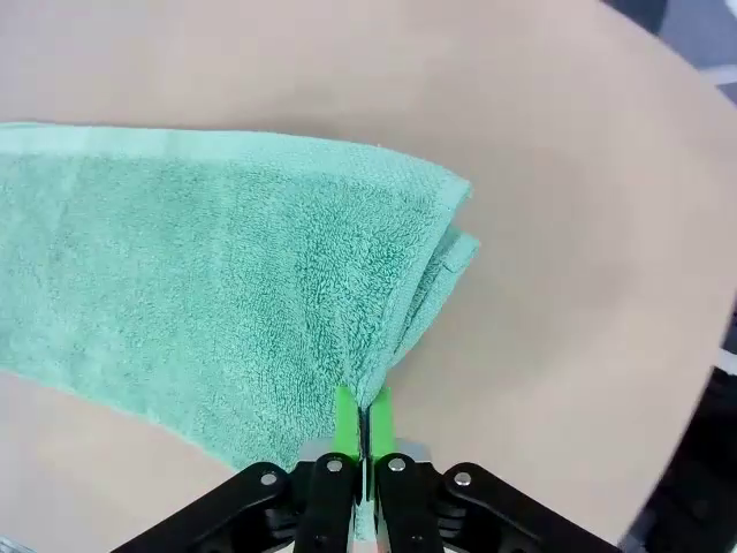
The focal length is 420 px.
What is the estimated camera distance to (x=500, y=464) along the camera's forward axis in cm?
29.1

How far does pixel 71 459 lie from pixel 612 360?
436 millimetres

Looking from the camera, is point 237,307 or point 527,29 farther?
point 527,29

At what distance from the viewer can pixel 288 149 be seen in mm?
173

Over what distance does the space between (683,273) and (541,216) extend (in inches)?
6.04

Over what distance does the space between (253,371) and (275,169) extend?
9.1 cm

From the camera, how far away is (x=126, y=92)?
20.0cm

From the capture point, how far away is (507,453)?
0.289m

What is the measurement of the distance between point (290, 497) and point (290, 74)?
0.689ft

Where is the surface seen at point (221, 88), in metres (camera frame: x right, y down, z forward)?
(-0.084, -0.112, 0.208)

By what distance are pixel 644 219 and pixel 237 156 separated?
0.273m

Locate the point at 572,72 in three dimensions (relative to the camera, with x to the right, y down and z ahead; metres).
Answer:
(0.133, -0.140, 0.225)

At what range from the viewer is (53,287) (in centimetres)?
19.0

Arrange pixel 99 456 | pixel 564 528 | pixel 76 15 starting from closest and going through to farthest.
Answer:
pixel 564 528, pixel 76 15, pixel 99 456

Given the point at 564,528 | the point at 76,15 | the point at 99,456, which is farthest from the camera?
the point at 99,456

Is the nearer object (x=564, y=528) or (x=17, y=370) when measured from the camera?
(x=564, y=528)

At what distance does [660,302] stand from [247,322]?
0.301 metres

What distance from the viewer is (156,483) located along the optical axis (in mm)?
263

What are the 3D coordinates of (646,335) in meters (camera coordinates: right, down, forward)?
(0.221, 0.040, 0.280)

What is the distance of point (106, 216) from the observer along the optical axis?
18.7cm

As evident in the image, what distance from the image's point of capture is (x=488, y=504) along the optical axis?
85 mm

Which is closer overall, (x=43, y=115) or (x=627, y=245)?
(x=43, y=115)

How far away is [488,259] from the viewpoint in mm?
249
